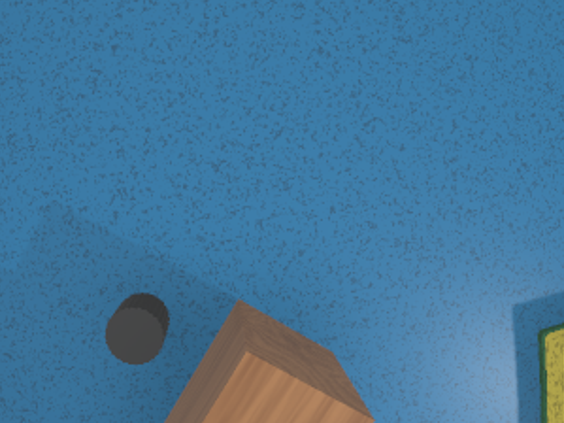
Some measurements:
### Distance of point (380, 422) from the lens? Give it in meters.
0.240 meters.

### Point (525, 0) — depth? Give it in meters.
0.234 meters.

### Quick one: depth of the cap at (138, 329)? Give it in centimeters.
20.0 centimeters.

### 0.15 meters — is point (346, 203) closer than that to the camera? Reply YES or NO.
NO.

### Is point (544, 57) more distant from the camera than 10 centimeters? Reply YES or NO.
YES.

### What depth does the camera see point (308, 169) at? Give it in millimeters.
229 millimeters.

